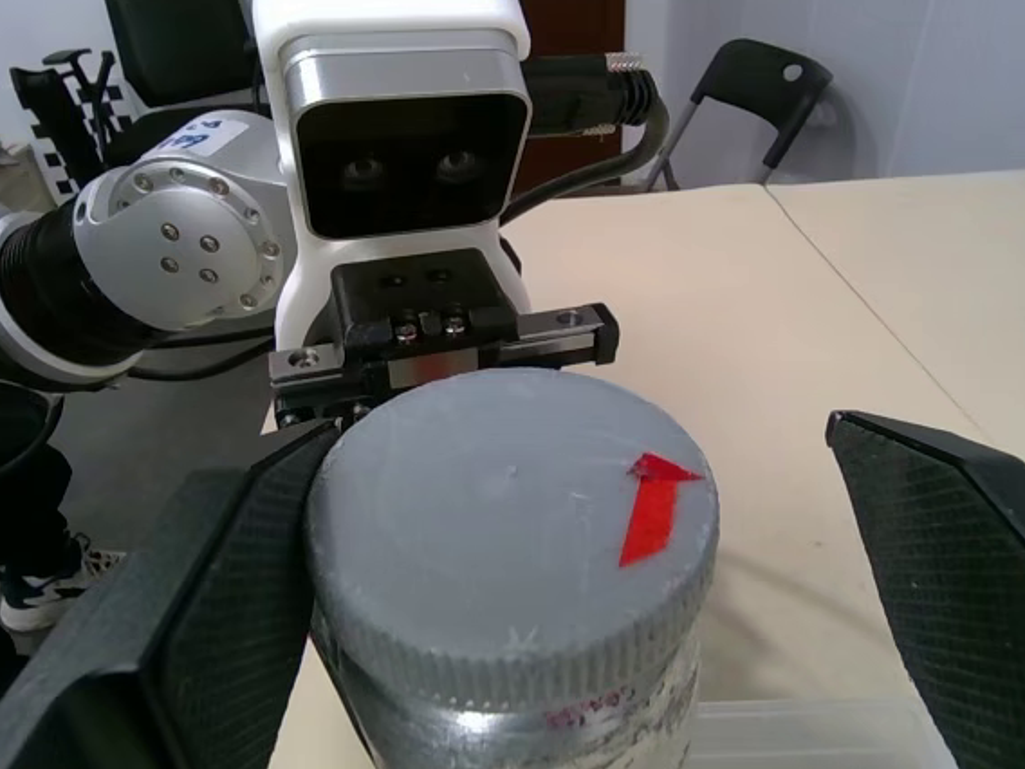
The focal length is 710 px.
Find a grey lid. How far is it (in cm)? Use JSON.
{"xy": [468, 515], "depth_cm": 7.7}
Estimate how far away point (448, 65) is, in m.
0.117
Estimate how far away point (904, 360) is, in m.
0.439
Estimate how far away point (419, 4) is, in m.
0.115
